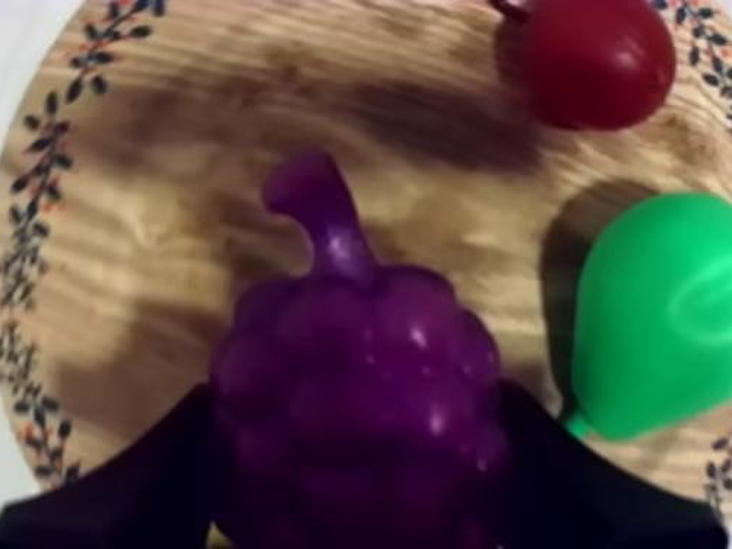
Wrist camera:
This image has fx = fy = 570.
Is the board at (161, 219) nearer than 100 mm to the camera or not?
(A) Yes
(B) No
(B)
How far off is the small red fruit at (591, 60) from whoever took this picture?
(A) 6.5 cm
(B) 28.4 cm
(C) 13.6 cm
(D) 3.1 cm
(C)
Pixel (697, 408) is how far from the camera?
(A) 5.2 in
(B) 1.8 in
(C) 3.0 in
(A)
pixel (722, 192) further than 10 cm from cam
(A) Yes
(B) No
(A)
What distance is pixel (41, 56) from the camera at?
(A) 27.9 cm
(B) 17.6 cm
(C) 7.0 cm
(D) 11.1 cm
(B)
